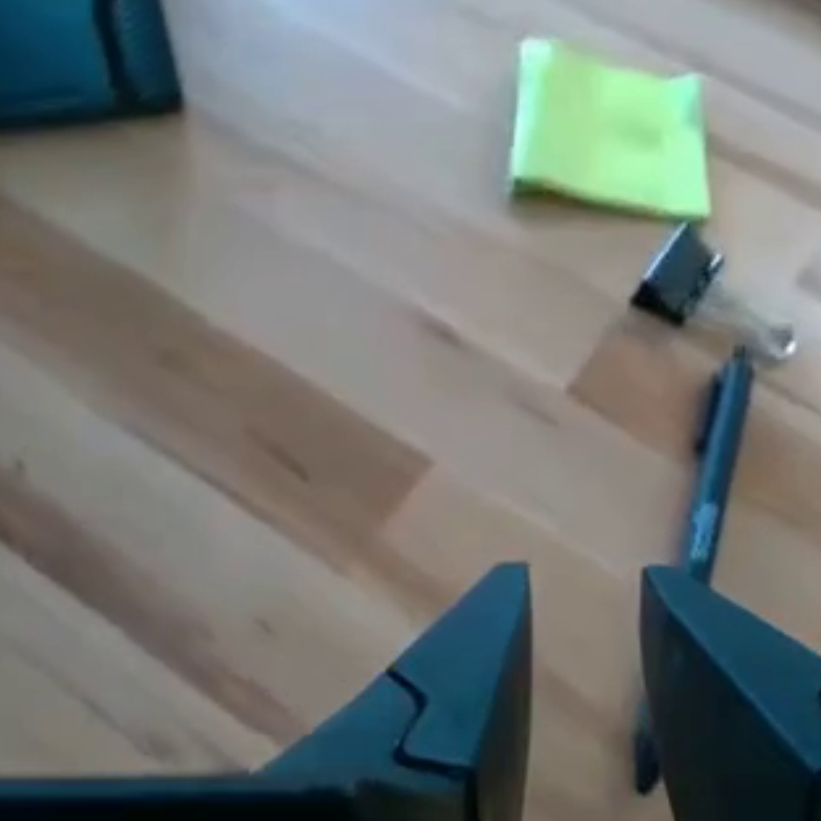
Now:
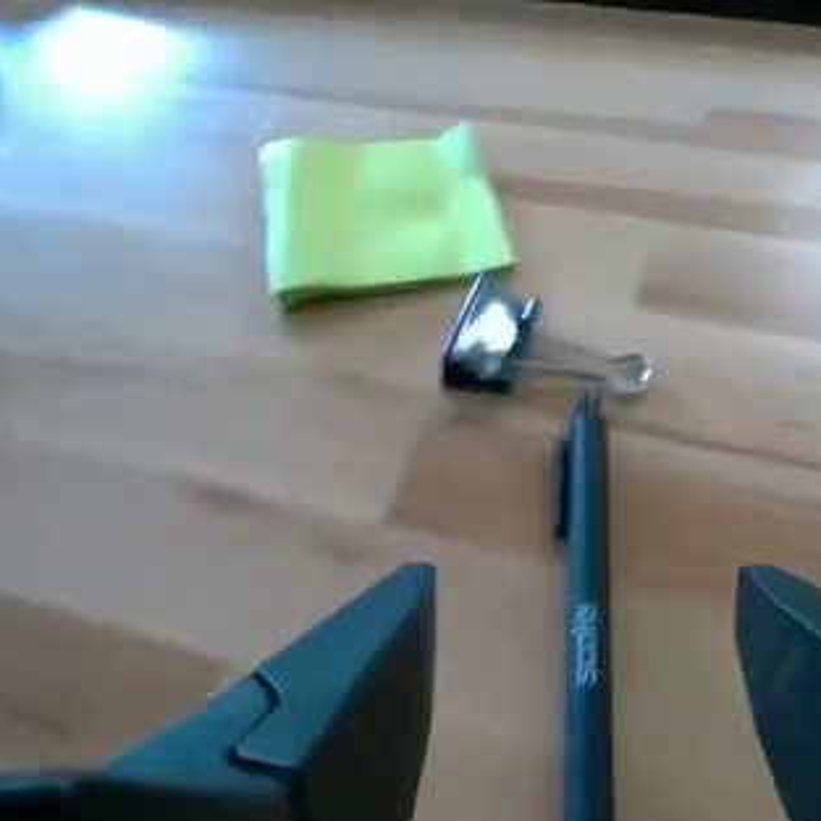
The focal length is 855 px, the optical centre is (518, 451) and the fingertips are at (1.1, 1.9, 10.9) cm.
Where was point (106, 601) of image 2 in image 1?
[341, 382]
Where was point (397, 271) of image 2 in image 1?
[613, 190]
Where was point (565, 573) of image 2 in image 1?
[697, 477]
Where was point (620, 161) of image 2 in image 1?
[814, 154]
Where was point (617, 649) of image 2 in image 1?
[723, 547]
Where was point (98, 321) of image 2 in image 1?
[358, 150]
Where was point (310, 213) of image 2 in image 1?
[552, 115]
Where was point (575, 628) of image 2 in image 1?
[697, 517]
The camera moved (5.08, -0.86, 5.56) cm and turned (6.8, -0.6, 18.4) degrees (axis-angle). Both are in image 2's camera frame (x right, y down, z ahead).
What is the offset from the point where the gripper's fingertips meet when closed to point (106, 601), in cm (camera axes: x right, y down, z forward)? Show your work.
In image 1: (341, 382)
Lens distortion: small
With the camera's turn undone = (341, 382) rotated by (-6.8, 0.6, -18.4) degrees = (353, 540)
Disparity in x = 353 - 106 = 247 px
Pixels from centre = 353 - 518 = -165 px
Depth = (focal length * move right - pixels from centre * move ahead) / disparity = (855 * 5.08 - (-165) * 5.56) / 247 = (4343.4 - (-917.4)) / 247 = 5260.8 / 247 = 21.3 cm
Right of the camera = (x - centre x) * depth / focal length = (106 - 518) * 21.3 / 855 = -10.3 cm
Down from the camera = (y - centre y) * depth / focal length = (601 - 451) * 21.3 / 855 = 3.7 cm
From the fingertips = (right, down, depth) - fingertips = (-10.3, 3.7, 21.3) - (1.1, 1.9, 10.9) = (-11.4, 1.8, 10.4) cm
Between the fingers? no
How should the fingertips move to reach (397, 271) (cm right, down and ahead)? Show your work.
In image 1: (613, 190)
Lens distortion: small
With the camera's turn undone = (613, 190) rotated by (-6.8, 0.6, -18.4) degrees = (550, 278)
Disparity in x = 550 - 397 = 153 px
Pixels from centre = 550 - 518 = 32 px
Depth = (focal length * move right - pixels from centre * move ahead) / disparity = (855 * 5.08 - 32 * 5.56) / 153 = (4343.4 - 177.92) / 153 = 4165.48 / 153 = 27.2 cm
Right of the camera = (x - centre x) * depth / focal length = (397 - 518) * 27.2 / 855 = -3.8 cm
Down from the camera = (y - centre y) * depth / focal length = (271 - 451) * 27.2 / 855 = -5.7 cm
From the fingertips = (right, down, depth) - fingertips = (-3.8, -5.7, 27.2) - (1.1, 1.9, 10.9) = (-4.9, -7.6, 16.3) cm
Between the fingers? no
